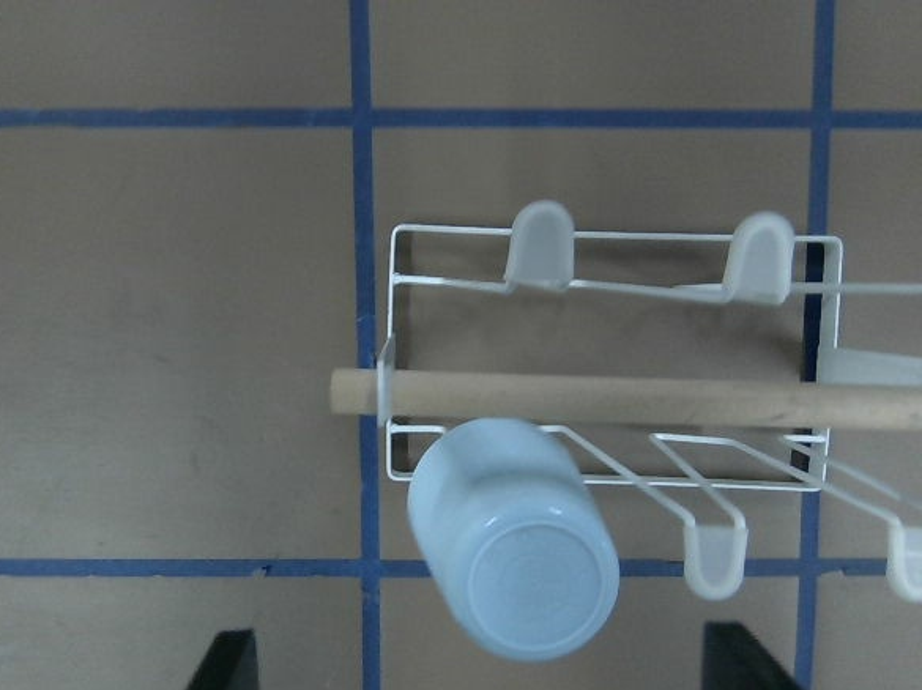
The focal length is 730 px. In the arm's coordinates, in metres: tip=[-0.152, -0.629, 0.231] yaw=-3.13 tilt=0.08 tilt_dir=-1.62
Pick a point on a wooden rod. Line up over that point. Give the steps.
Wooden rod: pixel (593, 399)
Where the gripper would land: (458, 555)
Offset right in the picture ≈ 0.040 m
Offset up in the picture ≈ 0.049 m
Picture right, in the arm's axes = (cos(yaw), sin(yaw)) = (cos(-3.13), sin(-3.13)) = (-1.000, -0.012)
Picture up, in the arm's axes = (-sin(yaw), cos(yaw)) = (0.012, -1.000)
Move = offset right × picture right + offset up × picture up = 0.040 × (-1.000, -0.012) + 0.049 × (0.012, -1.000) = (-0.039, -0.049) m
Target = tip + move = (-0.152, -0.629) + (-0.039, -0.049) = (-0.191, -0.678) m
Distance to move = √((-0.039)² + (-0.049)²) = 0.063 m
Lined up already (within 0.02 m)? 0.063 ≥ 0.02, so no
